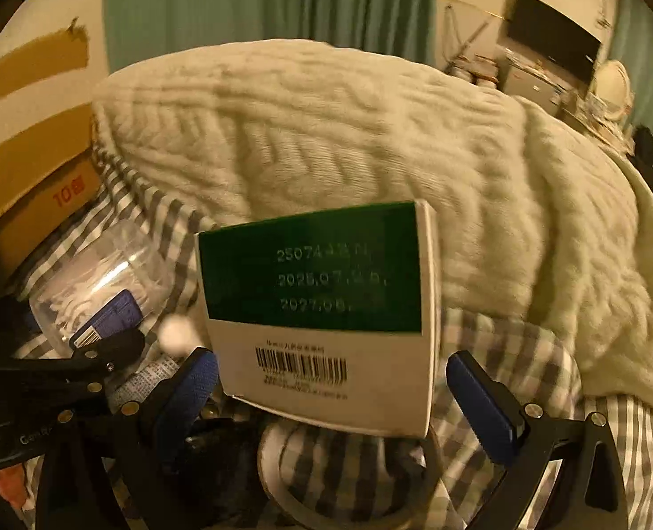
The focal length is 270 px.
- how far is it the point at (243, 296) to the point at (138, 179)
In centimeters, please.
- Roughly 16.3 centimeters.
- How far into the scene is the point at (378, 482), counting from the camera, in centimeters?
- Roughly 9.9 centimeters.
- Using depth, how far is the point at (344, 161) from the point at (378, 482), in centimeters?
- Roughly 16.2 centimeters.
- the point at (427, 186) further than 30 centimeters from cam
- No.
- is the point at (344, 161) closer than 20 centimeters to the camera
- Yes.
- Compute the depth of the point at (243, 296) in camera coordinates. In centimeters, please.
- Roughly 9.2 centimeters.
